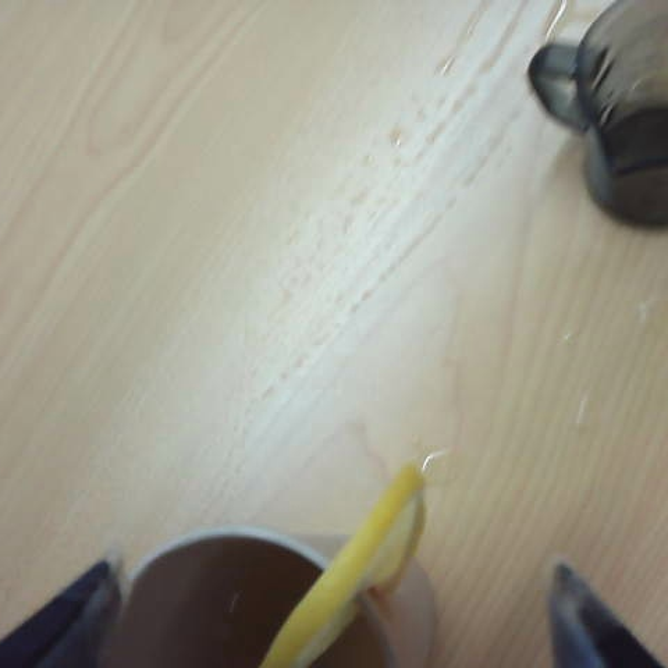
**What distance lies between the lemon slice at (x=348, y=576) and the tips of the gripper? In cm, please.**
2.1 centimeters.

